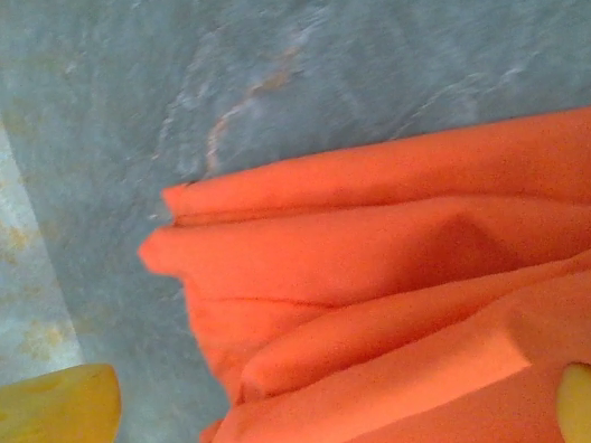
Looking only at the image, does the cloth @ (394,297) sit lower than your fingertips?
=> No
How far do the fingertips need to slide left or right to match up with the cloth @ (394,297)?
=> 1.6 cm to the right
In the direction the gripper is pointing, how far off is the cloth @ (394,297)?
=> Approximately 3.5 cm
